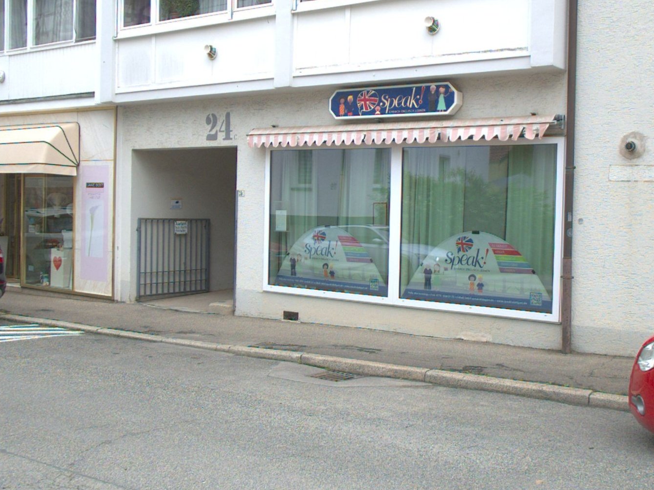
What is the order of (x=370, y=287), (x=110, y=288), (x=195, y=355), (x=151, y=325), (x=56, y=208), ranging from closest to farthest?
1. (x=195, y=355)
2. (x=370, y=287)
3. (x=151, y=325)
4. (x=110, y=288)
5. (x=56, y=208)

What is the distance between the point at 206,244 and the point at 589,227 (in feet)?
27.8

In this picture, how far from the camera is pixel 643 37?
8820mm

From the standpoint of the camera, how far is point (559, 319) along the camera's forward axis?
31.0 feet

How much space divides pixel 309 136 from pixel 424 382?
437cm

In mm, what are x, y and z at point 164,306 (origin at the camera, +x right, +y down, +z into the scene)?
(-2866, 1048, 14080)

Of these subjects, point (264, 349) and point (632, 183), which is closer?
point (632, 183)

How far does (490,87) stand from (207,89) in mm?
4738

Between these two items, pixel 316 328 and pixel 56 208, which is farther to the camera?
pixel 56 208

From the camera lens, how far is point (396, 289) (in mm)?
10811

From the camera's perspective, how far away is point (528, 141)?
369 inches

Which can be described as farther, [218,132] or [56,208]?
[56,208]

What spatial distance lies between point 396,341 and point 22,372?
15.2ft

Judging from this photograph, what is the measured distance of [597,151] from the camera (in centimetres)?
911

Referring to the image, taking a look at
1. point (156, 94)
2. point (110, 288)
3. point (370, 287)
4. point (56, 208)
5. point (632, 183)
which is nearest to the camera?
point (632, 183)

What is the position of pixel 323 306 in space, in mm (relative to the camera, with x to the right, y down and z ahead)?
(-50, 857, 11637)

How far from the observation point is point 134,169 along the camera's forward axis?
46.4 feet

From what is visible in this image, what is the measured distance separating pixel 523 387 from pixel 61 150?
32.8 ft

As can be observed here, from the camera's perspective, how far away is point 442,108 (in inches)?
401

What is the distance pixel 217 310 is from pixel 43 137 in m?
4.73

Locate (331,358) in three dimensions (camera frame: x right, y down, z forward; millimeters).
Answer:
(53, 1282, 9371)

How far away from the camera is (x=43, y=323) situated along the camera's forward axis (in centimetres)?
1263

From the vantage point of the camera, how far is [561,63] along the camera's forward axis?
30.0 ft
